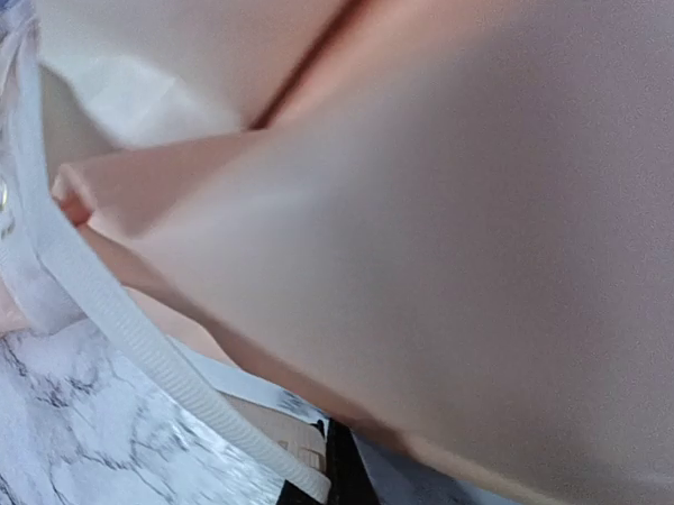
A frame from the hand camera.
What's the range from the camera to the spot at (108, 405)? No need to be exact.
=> The camera is 12cm from the spot at (108, 405).
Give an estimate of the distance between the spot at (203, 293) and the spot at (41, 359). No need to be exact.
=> Roughly 10cm.
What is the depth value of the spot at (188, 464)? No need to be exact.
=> That's 11cm.
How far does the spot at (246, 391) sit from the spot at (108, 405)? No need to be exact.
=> I'd say 6cm.
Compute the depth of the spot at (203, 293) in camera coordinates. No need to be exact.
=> Its depth is about 12cm.
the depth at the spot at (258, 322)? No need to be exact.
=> It's 12cm away.
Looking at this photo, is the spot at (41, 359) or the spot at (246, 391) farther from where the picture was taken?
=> That would be the spot at (41, 359).
